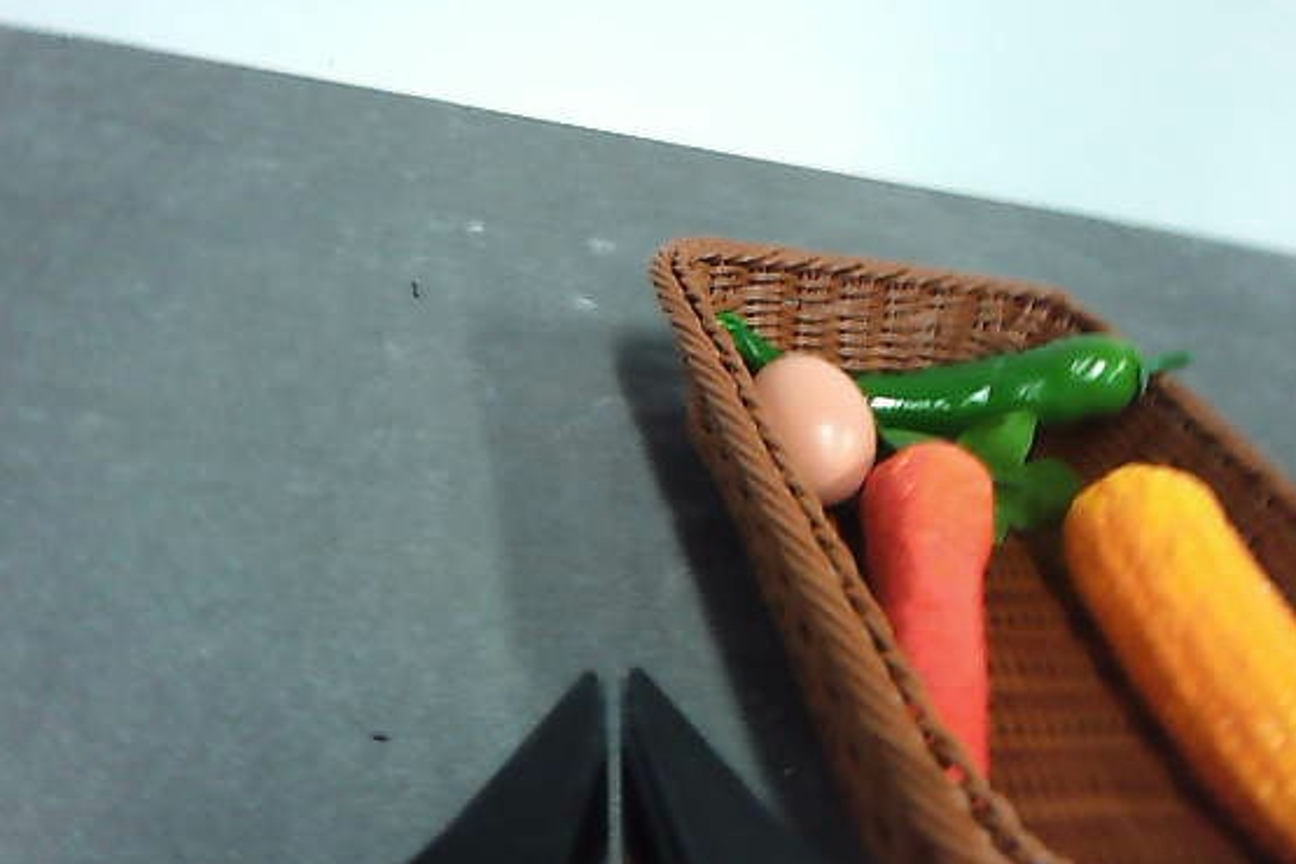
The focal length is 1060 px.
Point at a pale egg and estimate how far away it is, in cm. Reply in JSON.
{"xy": [813, 428], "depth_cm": 35.0}
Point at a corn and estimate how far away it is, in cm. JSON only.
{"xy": [1217, 657], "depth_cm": 29.0}
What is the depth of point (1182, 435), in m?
0.387
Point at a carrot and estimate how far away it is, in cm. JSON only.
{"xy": [930, 587], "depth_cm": 30.0}
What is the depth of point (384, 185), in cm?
56.2
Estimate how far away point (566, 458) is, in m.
0.385
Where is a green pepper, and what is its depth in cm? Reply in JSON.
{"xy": [1007, 384], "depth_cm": 40.4}
